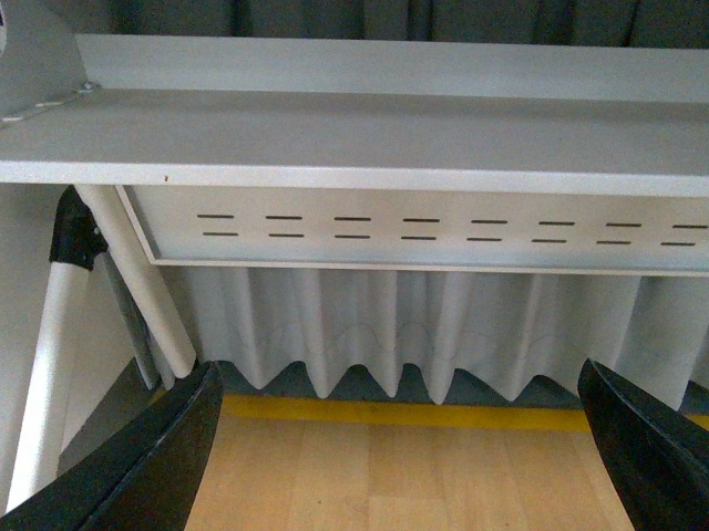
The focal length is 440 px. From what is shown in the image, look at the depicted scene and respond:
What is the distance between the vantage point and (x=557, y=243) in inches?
24.03

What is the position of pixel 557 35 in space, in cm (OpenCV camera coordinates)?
(25.5, -29.6, 54.8)

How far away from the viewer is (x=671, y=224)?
58.7cm

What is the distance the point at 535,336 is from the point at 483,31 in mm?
493

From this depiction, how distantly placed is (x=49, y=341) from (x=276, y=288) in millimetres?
343

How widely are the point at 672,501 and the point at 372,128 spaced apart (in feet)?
1.393

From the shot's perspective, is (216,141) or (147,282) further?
(147,282)

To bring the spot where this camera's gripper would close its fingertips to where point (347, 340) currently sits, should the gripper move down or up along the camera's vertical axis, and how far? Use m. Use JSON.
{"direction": "down", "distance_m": 0.098}

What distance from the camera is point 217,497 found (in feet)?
2.278

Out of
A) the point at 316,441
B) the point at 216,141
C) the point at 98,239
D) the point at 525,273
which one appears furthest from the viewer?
the point at 316,441

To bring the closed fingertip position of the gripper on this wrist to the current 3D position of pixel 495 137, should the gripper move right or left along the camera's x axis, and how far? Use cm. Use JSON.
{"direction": "right", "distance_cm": 13.2}

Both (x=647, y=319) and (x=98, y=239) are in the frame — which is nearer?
(x=98, y=239)

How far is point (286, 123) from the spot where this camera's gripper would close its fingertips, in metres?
0.410

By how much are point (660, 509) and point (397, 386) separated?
2.411 ft

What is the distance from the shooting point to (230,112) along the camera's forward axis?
0.493 meters

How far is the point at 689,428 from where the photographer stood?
75 mm

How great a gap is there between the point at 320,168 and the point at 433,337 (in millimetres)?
457

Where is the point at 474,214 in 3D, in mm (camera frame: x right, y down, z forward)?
(156, -75, 574)

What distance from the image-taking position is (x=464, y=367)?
820 mm

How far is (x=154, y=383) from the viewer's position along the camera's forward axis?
0.759 m

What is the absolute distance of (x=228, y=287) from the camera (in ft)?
2.352

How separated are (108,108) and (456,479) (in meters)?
0.731

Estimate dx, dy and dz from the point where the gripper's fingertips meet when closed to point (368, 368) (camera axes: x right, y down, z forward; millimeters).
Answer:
(17, 153, 692)

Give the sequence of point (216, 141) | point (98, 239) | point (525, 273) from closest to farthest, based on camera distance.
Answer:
1. point (216, 141)
2. point (98, 239)
3. point (525, 273)

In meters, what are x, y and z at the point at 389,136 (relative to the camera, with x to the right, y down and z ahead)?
(0.035, -0.133, 0.433)

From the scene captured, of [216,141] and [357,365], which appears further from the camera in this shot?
[357,365]

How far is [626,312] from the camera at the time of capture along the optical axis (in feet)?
2.122
